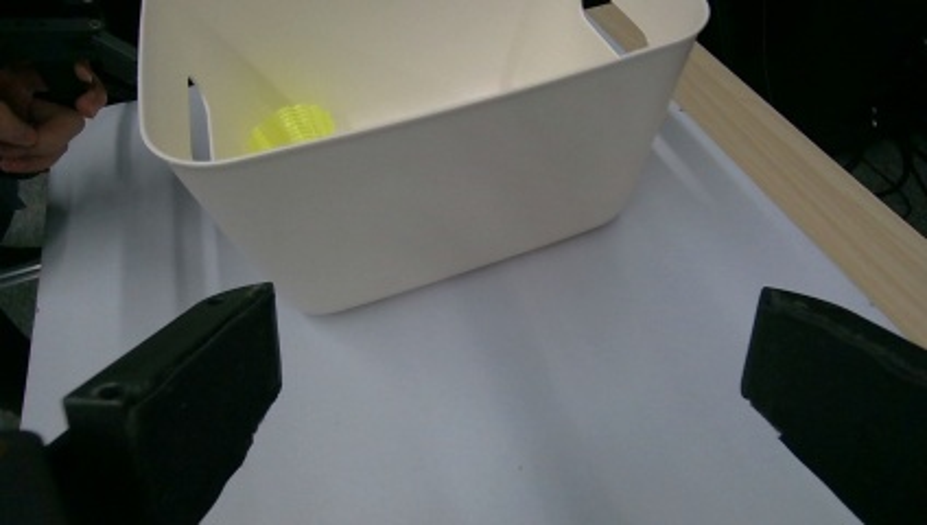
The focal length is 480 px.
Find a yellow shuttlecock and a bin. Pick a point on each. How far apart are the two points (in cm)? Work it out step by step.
Yellow shuttlecock: pixel (300, 123), depth ≈ 32.4 cm
Bin: pixel (493, 106), depth ≈ 19.4 cm
Gap in the image plane ≈ 12.7 cm
Depth gap = 32.4 - 19.4 = 13.0 cm
Straight-line distance = √(gap in the image plane² + depth gap²) = √(12.7² + 13.0²) = 18.2 cm
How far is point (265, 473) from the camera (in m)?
0.256
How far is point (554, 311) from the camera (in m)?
0.302
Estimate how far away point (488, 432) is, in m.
0.263
